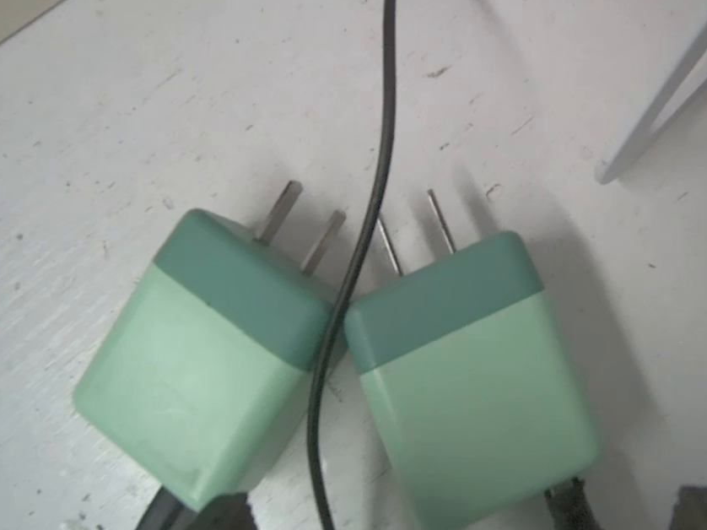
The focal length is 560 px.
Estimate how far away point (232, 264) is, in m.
0.118
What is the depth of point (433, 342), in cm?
11.2
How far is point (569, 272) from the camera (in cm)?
13.7
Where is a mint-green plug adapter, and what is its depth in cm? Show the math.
Position in the image: (193, 388)
Edge pixels: (139, 283), (308, 384)
Span in the image = √((308 − 139)² + (384 − 283)²) = 197 px
True span ≈ 4.0 cm
Distance = focal length × true span ÷ span in the image = 560 × 4.0 ÷ 197 = 11.4 cm
